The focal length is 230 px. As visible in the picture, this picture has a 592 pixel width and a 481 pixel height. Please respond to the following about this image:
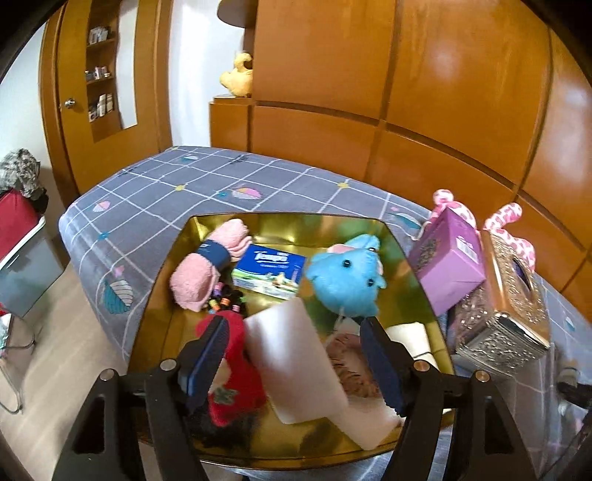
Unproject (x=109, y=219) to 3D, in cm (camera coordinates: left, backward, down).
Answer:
(38.5, -35.9, -7.7)

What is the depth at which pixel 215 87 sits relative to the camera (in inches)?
44.89

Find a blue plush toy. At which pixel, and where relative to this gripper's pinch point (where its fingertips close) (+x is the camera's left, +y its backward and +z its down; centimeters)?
[348, 278], offset (-5.3, -8.4, -1.4)

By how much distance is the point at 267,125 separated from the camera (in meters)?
0.60

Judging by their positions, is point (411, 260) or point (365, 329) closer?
point (365, 329)

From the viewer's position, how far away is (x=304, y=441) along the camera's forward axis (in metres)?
0.15

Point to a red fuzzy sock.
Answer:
[237, 374]

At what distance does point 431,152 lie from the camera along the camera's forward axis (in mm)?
420

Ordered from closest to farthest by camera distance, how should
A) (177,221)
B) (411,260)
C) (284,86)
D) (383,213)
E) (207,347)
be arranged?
(207,347) → (411,260) → (177,221) → (383,213) → (284,86)

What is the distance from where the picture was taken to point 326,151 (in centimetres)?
56.2

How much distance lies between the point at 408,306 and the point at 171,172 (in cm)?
62.2

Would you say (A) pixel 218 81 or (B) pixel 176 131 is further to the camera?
(B) pixel 176 131

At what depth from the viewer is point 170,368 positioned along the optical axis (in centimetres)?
6.7

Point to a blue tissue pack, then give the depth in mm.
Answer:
(270, 270), 246 mm

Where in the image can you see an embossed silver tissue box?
(507, 311)

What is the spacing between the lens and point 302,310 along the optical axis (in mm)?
175

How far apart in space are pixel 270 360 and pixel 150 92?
2.00m

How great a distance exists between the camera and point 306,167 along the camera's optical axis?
567 millimetres

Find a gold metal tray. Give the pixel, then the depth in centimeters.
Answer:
(394,265), 27.4 centimeters

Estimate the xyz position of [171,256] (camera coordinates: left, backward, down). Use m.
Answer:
(0.140, -0.236, -0.001)

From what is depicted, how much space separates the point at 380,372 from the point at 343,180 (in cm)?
50.4

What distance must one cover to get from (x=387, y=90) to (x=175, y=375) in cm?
59.1

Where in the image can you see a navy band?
[214, 253]
